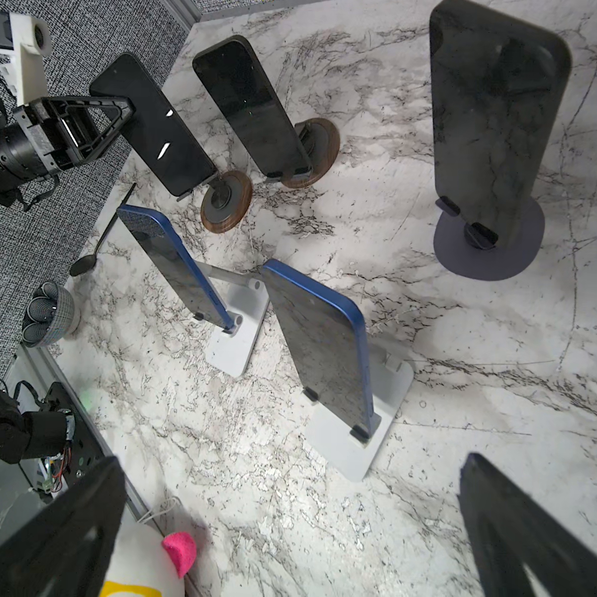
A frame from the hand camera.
Input: what correction lines the end effector up with the black phone at pixel (228, 69)? horizontal and vertical
Answer in cm. No need to be exact.
Output: left 5, then up 12
Input: I want to know how far the dark grey round-based stand at pixel (494, 264) is from the camera. Answer in cm. No need to be exact.
Output: 29
Input: What side-to-side motion aligns the claw with the dark grey round-based stand at pixel (494, 264) (cm)? No need to be exact.
Output: right 18
Input: Need depth of the black phone at pixel (228, 69) from the camera. Answer in cm. No need to be exact.
Output: 31
